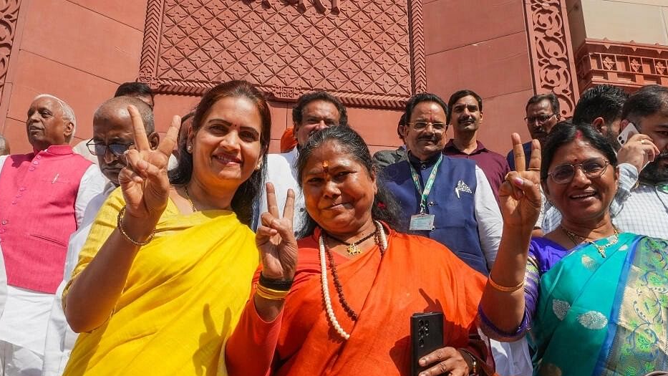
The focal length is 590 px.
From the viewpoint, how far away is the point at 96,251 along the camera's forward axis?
164 cm

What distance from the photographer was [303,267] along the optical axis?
5.89 feet

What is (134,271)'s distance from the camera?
1659 millimetres

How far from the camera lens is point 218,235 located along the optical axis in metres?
1.81

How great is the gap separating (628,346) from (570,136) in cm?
70

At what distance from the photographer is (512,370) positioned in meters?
1.78

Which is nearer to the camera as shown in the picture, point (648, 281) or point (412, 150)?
point (648, 281)

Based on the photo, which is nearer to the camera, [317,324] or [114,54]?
[317,324]

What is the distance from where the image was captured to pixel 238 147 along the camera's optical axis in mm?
1885

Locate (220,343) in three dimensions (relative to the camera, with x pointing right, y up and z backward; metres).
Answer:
(-0.32, -0.43, -1.67)

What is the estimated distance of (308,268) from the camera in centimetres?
180

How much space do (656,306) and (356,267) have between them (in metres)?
0.88

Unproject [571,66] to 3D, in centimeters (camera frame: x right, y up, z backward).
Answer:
(236, 120, -578)

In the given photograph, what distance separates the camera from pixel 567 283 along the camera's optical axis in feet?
5.78

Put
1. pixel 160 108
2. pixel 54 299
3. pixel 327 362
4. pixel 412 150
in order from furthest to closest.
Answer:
pixel 160 108 > pixel 412 150 > pixel 54 299 > pixel 327 362

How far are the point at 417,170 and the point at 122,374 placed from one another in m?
1.96

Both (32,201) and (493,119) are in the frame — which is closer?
(32,201)

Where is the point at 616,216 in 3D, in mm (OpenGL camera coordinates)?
(1125, -114, -2335)

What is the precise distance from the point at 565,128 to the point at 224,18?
471 centimetres

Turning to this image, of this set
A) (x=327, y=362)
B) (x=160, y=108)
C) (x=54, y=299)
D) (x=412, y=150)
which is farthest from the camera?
(x=160, y=108)

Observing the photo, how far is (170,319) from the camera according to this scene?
162 cm

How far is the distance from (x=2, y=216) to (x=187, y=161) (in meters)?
1.51

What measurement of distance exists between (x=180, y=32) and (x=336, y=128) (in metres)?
4.40
